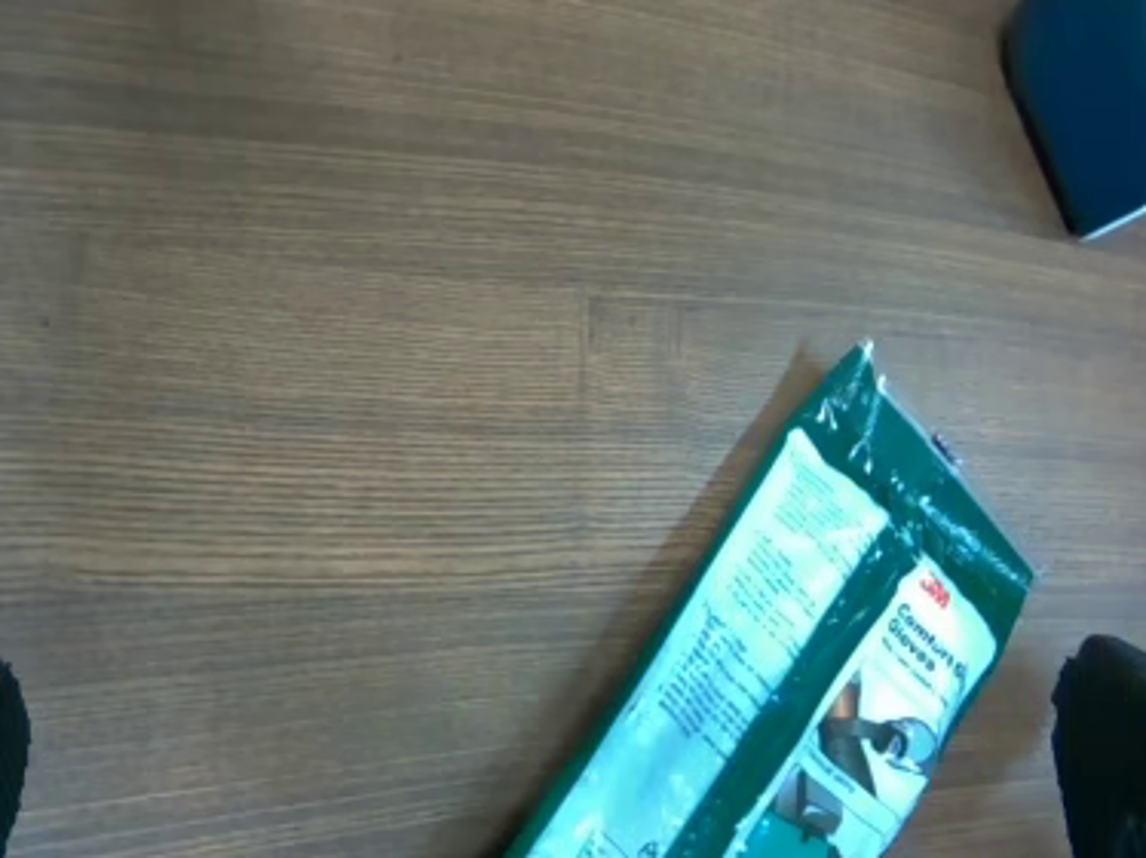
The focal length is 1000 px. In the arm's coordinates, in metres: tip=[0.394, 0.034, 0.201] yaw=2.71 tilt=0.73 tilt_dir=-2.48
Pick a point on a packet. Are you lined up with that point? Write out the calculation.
Packet: at (739, 789)
Going straight down, the gripper lands at: (249, 581)
Gap right in the image ≈ 0.165 m
Gap up in the image ≈ -0.069 m
Image right, in the arm's axes = (cos(yaw), sin(yaw)) = (cos(2.71), sin(2.71)) = (-0.908, 0.418)
Image up, in the arm's axes = (-sin(yaw), cos(yaw)) = (-0.418, -0.908)
Move = gap right × image right + gap up × image up = 0.165 × (-0.908, 0.418) + (-0.069) × (-0.418, -0.908) = (-0.121, 0.132) m
Goal = tip + move = (0.394, 0.034) + (-0.121, 0.132) = (0.273, 0.166) m
Length of the move = √((-0.121)² + 0.132²) = 0.179 m
Lined up (within 0.02 m)? 0.179 ≥ 0.02, so no
